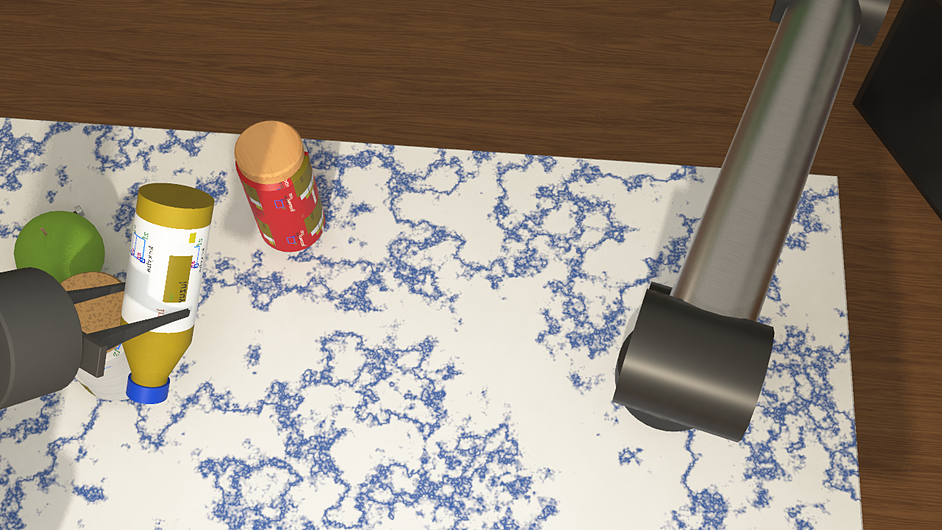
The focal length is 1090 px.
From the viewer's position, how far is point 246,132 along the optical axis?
0.958 metres

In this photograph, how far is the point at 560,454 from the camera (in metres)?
0.963

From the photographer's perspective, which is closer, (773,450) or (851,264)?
(773,450)

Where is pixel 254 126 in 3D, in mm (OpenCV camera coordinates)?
(-191, -122, 961)

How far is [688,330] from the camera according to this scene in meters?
0.665

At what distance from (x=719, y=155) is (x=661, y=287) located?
3.306 feet

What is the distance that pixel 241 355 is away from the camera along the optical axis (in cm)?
101.1

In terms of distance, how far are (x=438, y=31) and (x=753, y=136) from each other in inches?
50.84

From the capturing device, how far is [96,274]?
0.929m

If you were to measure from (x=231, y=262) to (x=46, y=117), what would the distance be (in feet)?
3.371

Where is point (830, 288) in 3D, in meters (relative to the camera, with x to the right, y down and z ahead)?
(0.341, 0.022, 1.034)

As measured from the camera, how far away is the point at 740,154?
76.0cm

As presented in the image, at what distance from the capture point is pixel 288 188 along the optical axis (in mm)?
958

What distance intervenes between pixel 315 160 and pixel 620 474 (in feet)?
1.435

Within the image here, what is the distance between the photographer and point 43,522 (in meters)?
0.942

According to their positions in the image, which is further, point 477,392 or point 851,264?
point 851,264

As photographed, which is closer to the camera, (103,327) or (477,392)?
(103,327)
